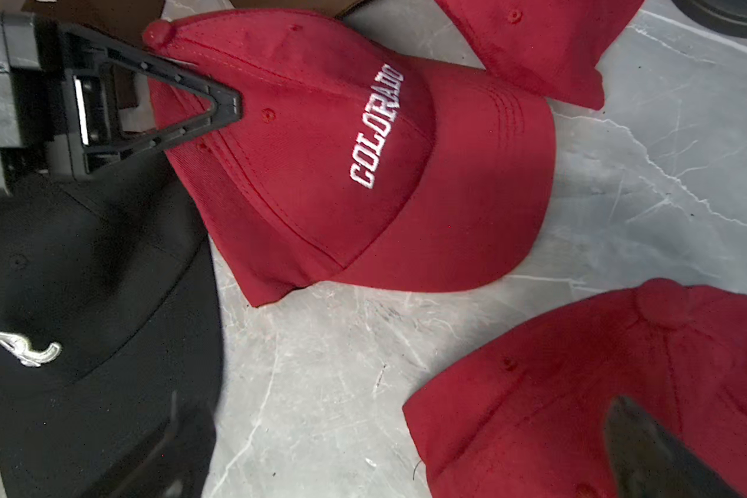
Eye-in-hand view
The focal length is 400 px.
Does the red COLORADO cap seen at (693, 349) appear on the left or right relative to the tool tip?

Right.

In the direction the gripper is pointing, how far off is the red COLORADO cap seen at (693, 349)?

Roughly 3.1 centimetres.

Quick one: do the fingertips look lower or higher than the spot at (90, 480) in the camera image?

Higher.

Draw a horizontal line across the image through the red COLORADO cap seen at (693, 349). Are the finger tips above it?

No.

